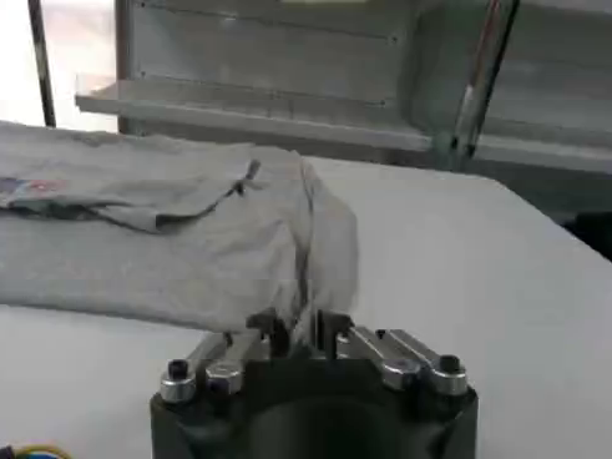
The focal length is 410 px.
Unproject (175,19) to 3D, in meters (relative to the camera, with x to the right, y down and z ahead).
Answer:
(-0.404, -0.646, 1.235)

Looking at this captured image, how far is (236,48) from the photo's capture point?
1.28 meters

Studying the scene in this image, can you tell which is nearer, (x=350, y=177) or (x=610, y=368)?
(x=610, y=368)

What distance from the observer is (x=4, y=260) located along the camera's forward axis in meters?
0.23

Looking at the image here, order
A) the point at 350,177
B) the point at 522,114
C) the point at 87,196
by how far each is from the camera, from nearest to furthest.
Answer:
1. the point at 87,196
2. the point at 350,177
3. the point at 522,114

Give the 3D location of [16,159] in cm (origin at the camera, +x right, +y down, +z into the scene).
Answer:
(-27.3, -6.7, 36.9)

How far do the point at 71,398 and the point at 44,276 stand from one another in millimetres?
99

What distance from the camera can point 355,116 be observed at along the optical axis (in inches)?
46.12

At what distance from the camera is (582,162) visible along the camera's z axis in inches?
43.94

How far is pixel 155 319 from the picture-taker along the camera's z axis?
0.684 feet

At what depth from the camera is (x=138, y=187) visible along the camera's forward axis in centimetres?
33.1

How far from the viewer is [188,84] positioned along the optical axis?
4.176ft

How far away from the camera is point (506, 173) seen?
1481mm

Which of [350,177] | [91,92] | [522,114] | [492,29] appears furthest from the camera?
[522,114]

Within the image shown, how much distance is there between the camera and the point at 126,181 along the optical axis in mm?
334

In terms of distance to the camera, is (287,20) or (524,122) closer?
(287,20)

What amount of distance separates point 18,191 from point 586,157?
1286 mm

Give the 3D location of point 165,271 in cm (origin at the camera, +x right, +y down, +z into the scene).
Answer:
(-8.7, 2.6, 24.6)

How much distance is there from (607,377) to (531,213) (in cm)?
24.4

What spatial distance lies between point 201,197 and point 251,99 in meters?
0.93

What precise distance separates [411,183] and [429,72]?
2.651 ft

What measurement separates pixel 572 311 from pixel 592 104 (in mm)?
1512

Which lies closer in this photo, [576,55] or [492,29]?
[492,29]
